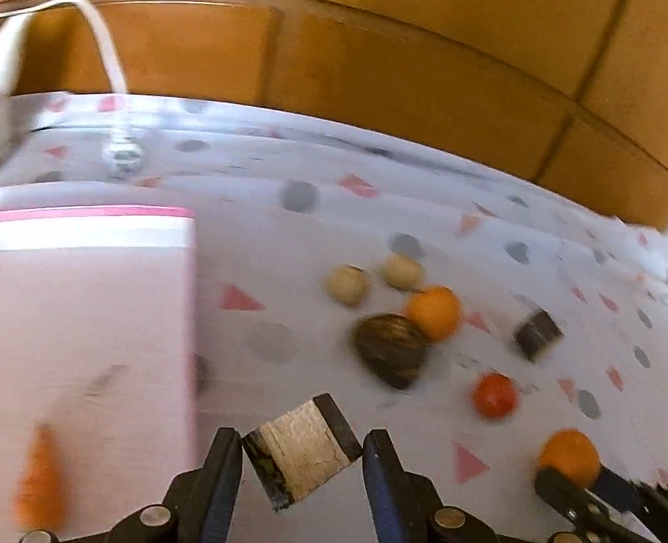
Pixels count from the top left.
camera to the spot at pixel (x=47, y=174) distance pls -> It's 11.3 inches away.
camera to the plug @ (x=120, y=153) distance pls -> It's 11.9 inches away.
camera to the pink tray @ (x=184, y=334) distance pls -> It's 8.0 inches away.
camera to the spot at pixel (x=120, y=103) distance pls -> It's 11.2 inches away.
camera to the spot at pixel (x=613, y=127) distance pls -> It's 18.4 inches away.
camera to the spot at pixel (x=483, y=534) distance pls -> It's 2.5 inches away.
